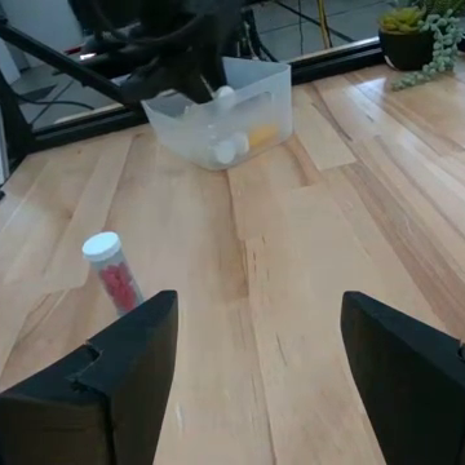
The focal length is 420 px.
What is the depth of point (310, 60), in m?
0.715
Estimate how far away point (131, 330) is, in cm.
8.0
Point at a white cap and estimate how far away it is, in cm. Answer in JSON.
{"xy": [101, 247], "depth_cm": 28.6}
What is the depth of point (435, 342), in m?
0.075
